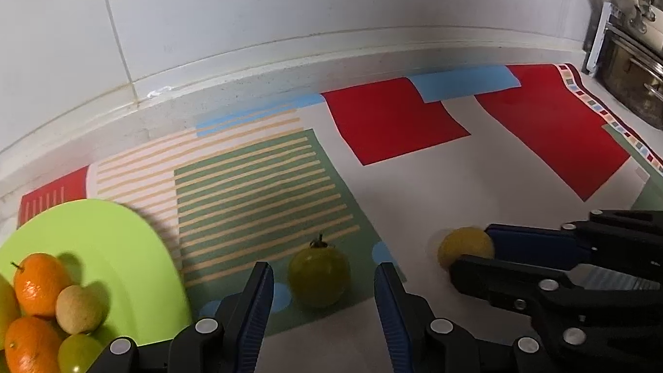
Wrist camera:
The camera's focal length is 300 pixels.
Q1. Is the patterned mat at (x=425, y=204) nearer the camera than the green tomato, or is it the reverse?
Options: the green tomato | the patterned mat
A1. the green tomato

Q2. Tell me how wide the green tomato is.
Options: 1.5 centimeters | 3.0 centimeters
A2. 3.0 centimeters

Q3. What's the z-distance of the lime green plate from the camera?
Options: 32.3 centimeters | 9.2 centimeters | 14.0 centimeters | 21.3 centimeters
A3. 14.0 centimeters

